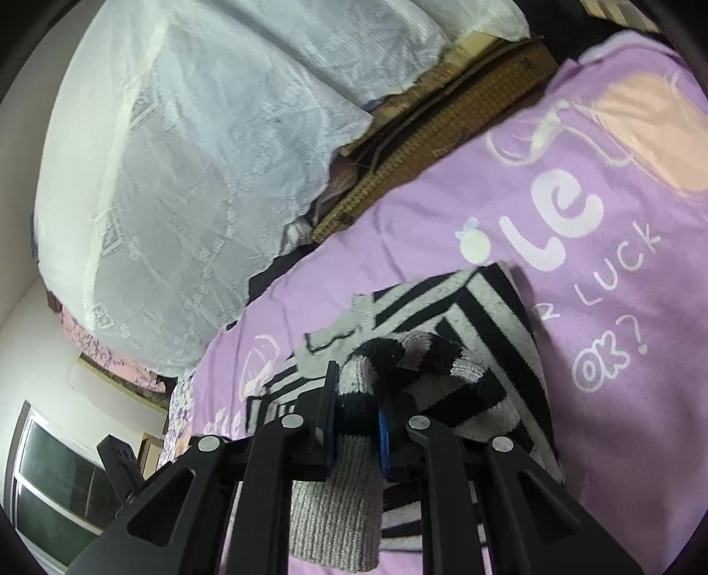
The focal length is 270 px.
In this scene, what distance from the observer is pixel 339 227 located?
0.586 metres

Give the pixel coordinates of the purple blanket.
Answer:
[575, 177]

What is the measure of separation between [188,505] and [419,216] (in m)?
0.308

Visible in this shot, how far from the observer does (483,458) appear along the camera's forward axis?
0.065 metres

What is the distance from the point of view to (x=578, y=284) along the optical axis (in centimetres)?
14.3

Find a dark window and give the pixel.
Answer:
(57, 482)

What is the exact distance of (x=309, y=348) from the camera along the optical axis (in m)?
0.376

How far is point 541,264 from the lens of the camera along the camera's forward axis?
17.4 cm

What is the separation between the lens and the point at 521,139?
0.199 m

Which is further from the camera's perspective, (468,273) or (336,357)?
(336,357)

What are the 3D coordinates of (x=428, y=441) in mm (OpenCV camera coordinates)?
(21, 40, 68)

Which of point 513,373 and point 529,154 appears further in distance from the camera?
point 529,154

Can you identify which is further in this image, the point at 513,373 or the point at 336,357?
the point at 336,357

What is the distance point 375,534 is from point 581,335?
0.159 meters

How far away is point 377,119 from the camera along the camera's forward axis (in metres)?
0.439

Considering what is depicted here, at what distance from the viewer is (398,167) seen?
49.6 centimetres

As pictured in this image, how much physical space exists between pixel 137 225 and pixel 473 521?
90.3 cm

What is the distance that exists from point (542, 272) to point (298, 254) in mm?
587

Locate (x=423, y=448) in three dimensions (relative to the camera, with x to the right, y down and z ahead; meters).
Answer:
(0.020, 0.043, 0.070)
